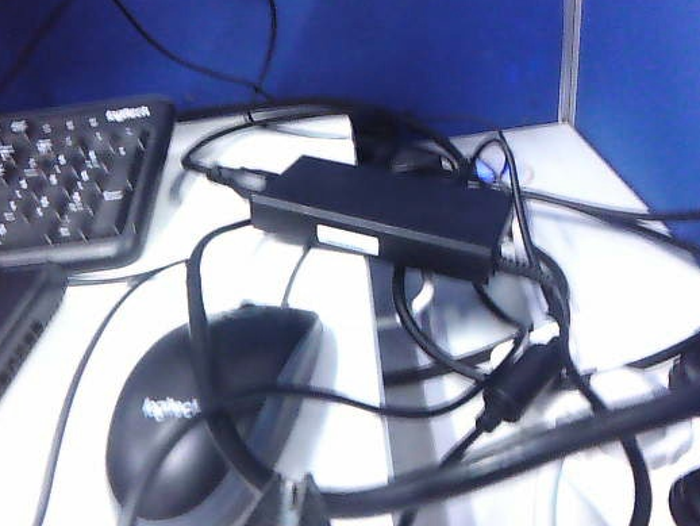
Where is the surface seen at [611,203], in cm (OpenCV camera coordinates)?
(18.9, -4.3, 44.5)

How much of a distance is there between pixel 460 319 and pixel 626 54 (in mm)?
246

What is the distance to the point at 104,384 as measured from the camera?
9.93 inches

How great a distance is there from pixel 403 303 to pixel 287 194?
84mm

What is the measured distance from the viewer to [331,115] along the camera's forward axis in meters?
0.503

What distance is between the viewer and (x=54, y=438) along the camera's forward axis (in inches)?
9.07

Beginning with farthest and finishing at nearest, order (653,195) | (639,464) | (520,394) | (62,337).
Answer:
(653,195) → (62,337) → (520,394) → (639,464)

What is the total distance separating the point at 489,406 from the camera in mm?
228

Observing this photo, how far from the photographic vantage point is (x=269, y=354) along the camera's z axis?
0.687ft

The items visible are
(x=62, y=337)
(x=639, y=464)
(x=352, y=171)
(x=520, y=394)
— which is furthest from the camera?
(x=352, y=171)

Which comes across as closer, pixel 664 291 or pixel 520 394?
pixel 520 394

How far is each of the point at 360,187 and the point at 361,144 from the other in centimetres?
17.9

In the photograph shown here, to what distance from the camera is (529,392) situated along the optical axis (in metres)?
0.226

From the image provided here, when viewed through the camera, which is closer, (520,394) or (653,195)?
(520,394)

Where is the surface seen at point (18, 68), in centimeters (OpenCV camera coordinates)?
(-28.2, -16.5, 51.9)

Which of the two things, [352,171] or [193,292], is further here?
[352,171]

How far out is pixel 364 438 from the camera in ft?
0.667

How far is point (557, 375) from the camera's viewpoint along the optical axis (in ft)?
0.780

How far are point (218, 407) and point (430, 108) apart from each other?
0.442 m

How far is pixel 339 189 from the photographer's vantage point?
12.81 inches

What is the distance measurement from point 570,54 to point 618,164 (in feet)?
0.407

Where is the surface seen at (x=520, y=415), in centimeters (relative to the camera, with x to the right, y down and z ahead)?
(6.3, 5.6, 22.7)

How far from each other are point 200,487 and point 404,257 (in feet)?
0.495
